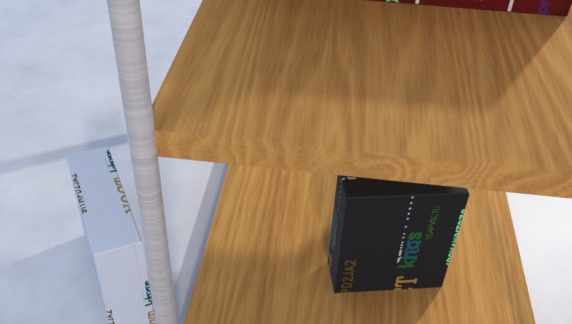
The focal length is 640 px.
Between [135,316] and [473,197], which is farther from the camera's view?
[473,197]

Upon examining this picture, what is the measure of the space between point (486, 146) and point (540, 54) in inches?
3.55

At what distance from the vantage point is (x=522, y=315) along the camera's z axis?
0.41 meters

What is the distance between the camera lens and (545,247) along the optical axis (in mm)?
477

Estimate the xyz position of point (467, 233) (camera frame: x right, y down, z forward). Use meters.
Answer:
(0.132, 0.052, 0.465)

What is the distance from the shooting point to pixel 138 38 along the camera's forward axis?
23.4cm

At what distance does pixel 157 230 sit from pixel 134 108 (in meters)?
0.07

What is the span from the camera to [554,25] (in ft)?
1.14

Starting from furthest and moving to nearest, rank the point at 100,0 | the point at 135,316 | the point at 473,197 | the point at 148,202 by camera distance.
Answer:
1. the point at 100,0
2. the point at 473,197
3. the point at 135,316
4. the point at 148,202

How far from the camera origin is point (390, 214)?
375 millimetres

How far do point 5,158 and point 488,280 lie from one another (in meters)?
0.39

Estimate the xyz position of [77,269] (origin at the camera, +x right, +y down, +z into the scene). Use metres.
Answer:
(-0.144, 0.075, 0.444)

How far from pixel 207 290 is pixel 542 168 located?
0.24 meters

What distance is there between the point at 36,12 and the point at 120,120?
24.3 cm

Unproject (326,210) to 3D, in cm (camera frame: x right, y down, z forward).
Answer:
(3.0, 3.6, 47.7)

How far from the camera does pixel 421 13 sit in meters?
0.35

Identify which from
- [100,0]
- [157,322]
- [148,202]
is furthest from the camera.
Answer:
[100,0]

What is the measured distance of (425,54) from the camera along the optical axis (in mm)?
320

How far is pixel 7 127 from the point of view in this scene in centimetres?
56.3

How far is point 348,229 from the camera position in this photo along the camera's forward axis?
1.247 ft

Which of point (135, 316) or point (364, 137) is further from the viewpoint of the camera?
point (135, 316)

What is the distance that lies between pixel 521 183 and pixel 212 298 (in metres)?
0.22

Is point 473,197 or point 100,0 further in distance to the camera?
point 100,0
